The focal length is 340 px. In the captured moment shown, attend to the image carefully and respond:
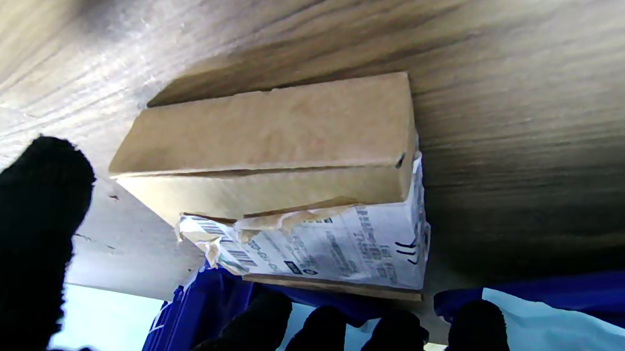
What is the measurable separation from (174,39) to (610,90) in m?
0.12

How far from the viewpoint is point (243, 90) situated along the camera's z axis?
11.4 centimetres

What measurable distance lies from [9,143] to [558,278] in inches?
11.79

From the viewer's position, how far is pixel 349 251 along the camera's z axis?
0.408 ft

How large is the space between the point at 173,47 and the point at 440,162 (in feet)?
0.32

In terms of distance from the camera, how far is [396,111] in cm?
8.9

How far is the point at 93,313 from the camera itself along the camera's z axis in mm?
725

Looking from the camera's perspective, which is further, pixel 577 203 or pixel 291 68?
pixel 577 203

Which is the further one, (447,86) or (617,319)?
(617,319)

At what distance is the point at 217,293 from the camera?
0.23 m

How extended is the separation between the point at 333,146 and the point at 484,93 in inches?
1.83

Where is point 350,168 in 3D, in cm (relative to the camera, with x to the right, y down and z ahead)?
(0.9, -0.2, 8.5)

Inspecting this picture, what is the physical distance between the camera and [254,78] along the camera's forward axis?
0.358 feet

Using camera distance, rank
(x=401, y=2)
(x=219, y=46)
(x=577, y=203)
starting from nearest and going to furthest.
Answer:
(x=401, y=2) → (x=219, y=46) → (x=577, y=203)

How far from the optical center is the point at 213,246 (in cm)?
14.7

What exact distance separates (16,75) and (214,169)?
0.12 meters

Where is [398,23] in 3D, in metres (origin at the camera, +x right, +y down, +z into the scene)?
(0.021, -0.038, 0.087)

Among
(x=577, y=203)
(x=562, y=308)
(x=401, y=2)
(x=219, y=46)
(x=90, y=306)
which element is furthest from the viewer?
(x=90, y=306)

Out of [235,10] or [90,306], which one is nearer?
[235,10]

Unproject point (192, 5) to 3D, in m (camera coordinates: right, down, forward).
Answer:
(-0.033, -0.047, 0.094)

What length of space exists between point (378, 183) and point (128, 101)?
0.11 meters

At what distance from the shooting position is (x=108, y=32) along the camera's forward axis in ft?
0.36

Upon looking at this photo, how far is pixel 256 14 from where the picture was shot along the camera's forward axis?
93mm
